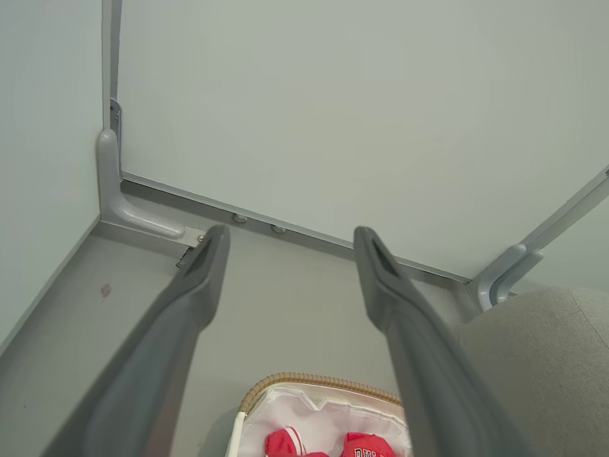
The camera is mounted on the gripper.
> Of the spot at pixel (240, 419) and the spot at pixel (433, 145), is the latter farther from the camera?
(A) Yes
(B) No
A
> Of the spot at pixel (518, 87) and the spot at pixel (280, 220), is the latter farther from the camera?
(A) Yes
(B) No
A
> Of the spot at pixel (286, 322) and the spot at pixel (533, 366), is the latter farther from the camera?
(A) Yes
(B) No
B
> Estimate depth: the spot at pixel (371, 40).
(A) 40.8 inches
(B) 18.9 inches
B
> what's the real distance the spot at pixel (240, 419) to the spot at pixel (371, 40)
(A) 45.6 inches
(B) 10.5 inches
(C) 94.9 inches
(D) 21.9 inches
D
